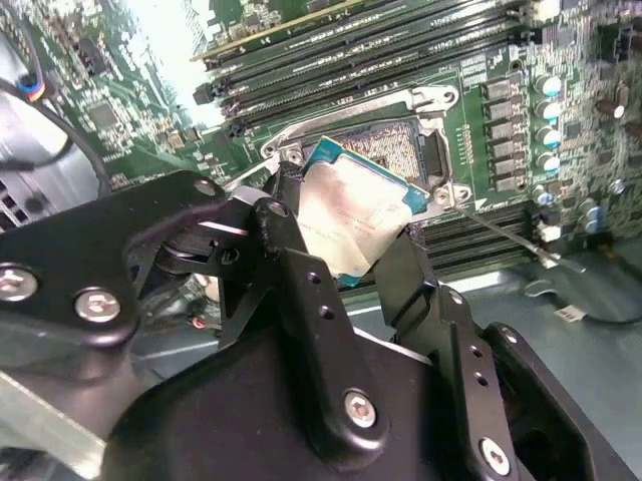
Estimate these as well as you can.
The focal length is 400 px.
[request] Work out how far pixel (366, 304) is from the cpu @ (351, 215).
[reply] about 13.6 cm
[request] Work out how far pixel (619, 99) is from pixel (350, 230).
[reply] about 15.4 cm
[request] Work out how far pixel (457, 289) is from pixel (328, 46).
[reply] about 16.6 cm
[request] Work out how far pixel (544, 263) is from pixel (485, 383).
[reply] about 17.2 cm
